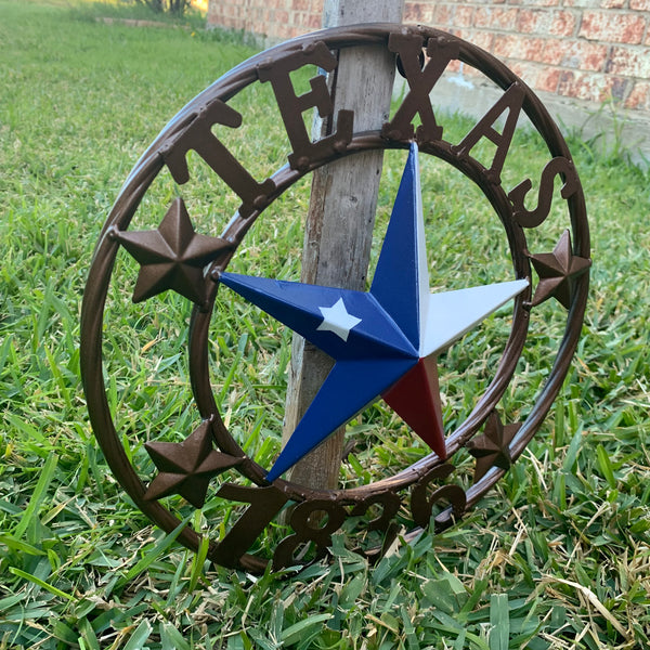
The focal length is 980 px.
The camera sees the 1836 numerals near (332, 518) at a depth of 42 inches.
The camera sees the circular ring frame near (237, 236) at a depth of 37 inches.
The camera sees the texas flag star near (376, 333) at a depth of 39 inches.
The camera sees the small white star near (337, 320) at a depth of 38 inches.
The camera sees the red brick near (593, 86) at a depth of 106 inches.
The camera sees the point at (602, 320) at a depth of 64 inches.
